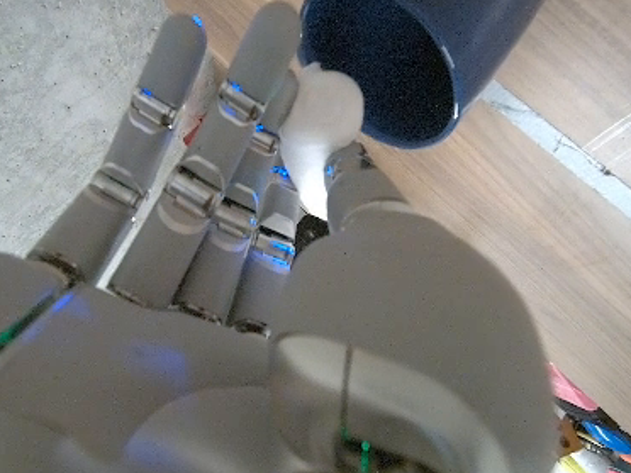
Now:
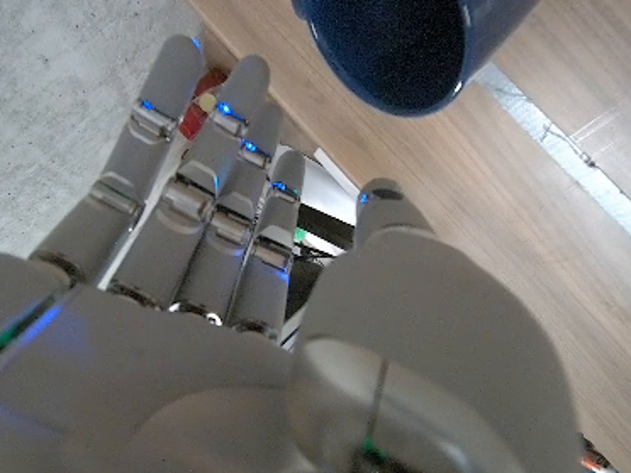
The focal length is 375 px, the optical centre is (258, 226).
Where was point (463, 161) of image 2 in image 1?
[478, 174]
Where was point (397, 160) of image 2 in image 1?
[413, 175]
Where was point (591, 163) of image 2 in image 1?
[606, 172]
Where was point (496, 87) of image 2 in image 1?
[503, 104]
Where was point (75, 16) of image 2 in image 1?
[92, 64]
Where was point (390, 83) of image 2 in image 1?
[398, 121]
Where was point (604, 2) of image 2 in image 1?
[601, 24]
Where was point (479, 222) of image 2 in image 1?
[499, 230]
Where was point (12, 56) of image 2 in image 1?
[38, 109]
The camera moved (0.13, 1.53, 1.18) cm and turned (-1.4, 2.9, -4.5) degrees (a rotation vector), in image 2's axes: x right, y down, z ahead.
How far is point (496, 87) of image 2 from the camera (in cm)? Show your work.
Match in image 1: (503, 104)
Lens distortion: small, but non-square pixels can throw off triangulation
Depth by eye: about 24.6 cm
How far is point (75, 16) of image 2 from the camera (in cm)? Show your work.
Match in image 1: (92, 64)
Lens distortion: small, but non-square pixels can throw off triangulation
Depth by eye: about 47.0 cm
